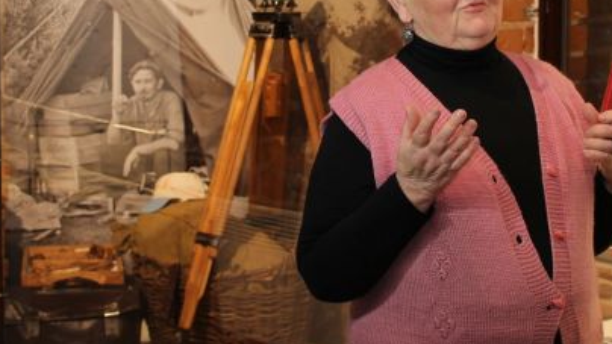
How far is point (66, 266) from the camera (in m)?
3.076
